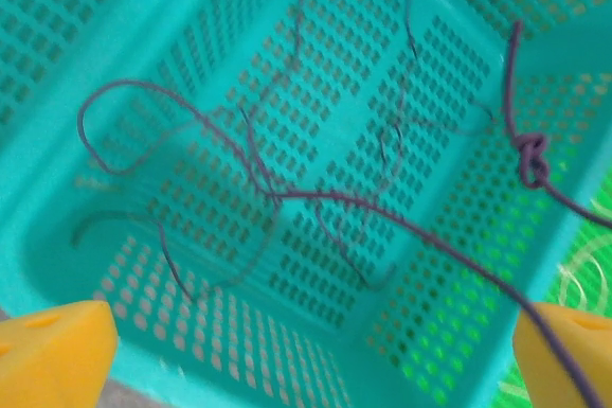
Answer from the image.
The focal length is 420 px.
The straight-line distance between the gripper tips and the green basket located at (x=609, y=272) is 0.45 metres.
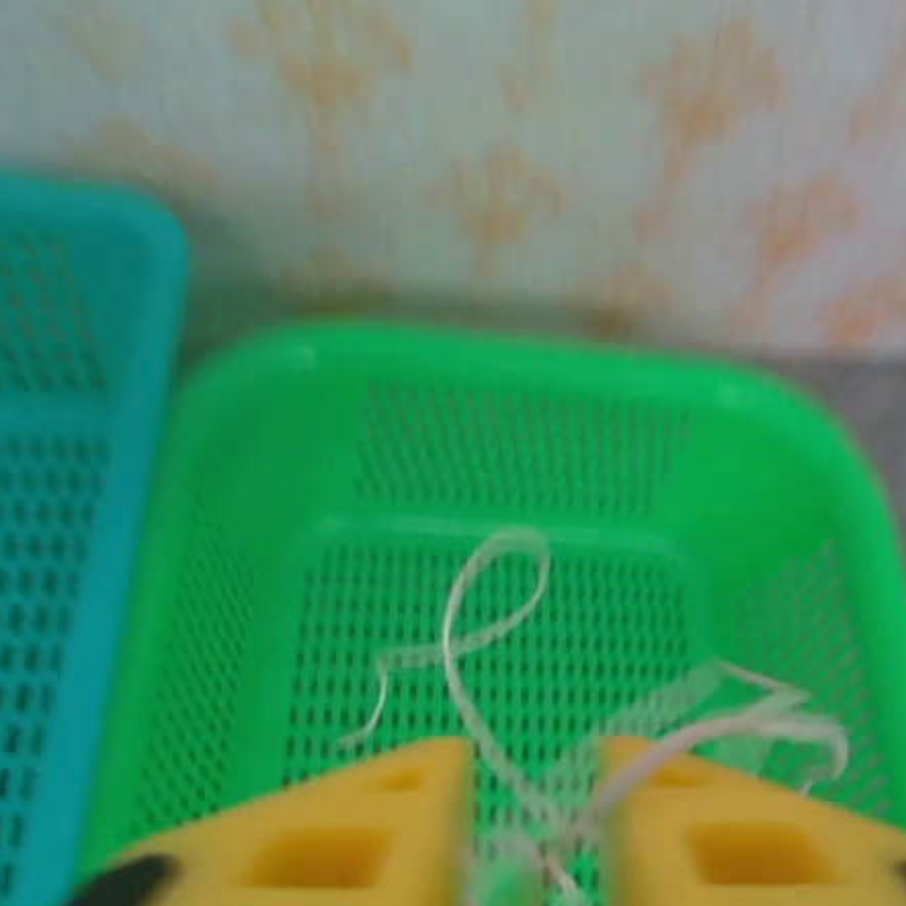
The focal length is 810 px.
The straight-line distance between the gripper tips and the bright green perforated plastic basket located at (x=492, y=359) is 0.22 metres.
